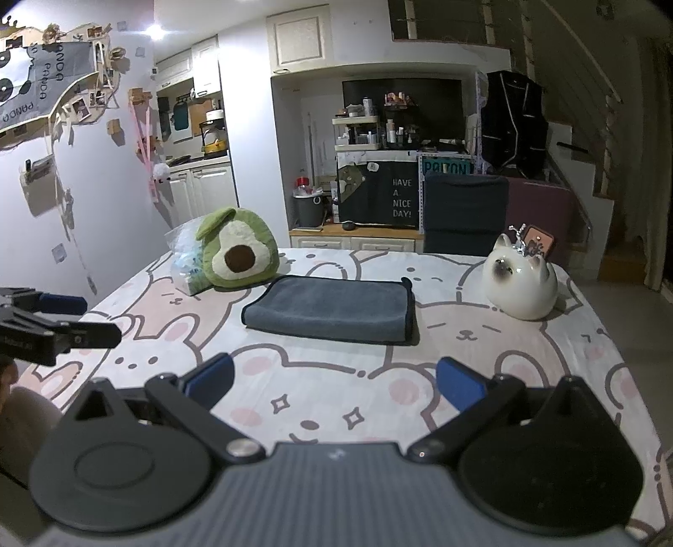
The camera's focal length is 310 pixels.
* **far object the spot at pixel (325, 277) vs the spot at pixel (475, 242):** The spot at pixel (475, 242).
* **proximity winner the spot at pixel (272, 153) vs the spot at pixel (470, 321):** The spot at pixel (470, 321).
* **more remote of the spot at pixel (295, 210) and the spot at pixel (550, 173):** The spot at pixel (295, 210).
* **3D distance between the spot at pixel (325, 277) and the spot at pixel (272, 153):** 1.82 metres.
* **sensor-to-spot at pixel (202, 68) distance:** 1.93 metres.
* **the spot at pixel (295, 210)–the spot at pixel (550, 173) distance:** 1.99 metres.
